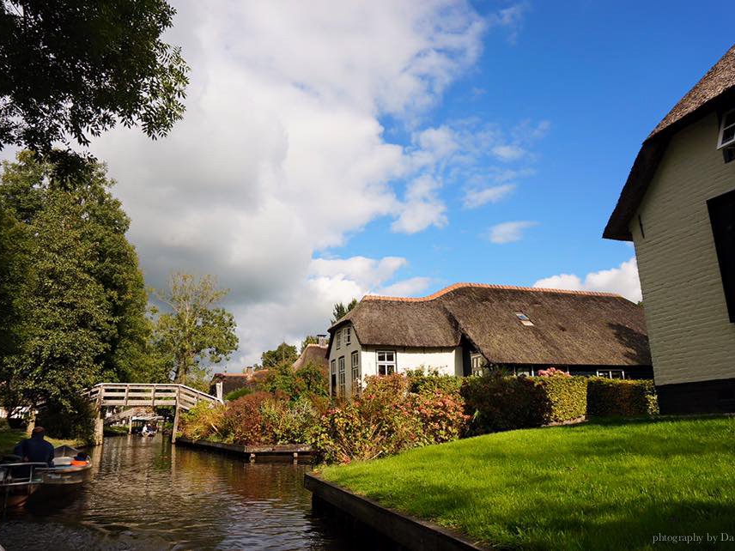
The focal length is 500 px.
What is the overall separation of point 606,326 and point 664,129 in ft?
74.1

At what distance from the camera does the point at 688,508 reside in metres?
4.35

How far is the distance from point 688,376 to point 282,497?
9.46m

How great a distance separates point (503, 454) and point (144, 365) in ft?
106

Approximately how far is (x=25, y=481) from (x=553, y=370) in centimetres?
1749

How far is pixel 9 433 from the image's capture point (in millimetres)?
22028

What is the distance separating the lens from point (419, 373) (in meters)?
21.8

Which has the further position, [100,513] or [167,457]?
[167,457]

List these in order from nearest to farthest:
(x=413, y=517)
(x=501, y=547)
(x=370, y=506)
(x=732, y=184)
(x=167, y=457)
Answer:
(x=501, y=547), (x=413, y=517), (x=370, y=506), (x=732, y=184), (x=167, y=457)

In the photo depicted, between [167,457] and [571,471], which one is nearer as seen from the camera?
[571,471]

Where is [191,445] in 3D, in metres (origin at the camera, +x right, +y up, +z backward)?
(-10.81, -10.52, -31.28)

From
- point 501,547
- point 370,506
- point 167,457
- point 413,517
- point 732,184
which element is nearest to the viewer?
point 501,547

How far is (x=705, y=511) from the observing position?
4.22m

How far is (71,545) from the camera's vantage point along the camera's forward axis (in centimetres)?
812

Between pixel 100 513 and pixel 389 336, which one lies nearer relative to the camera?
pixel 100 513

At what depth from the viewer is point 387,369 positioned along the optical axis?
28604mm

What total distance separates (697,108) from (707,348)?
15.9ft

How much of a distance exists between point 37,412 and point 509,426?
25841 mm

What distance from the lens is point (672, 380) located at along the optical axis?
1070 cm

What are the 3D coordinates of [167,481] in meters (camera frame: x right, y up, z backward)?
(-6.09, -6.29, -15.46)

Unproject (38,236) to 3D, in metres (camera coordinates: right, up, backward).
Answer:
(-17.67, 2.09, -27.44)

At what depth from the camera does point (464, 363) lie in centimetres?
2885

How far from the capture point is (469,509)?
5382 millimetres
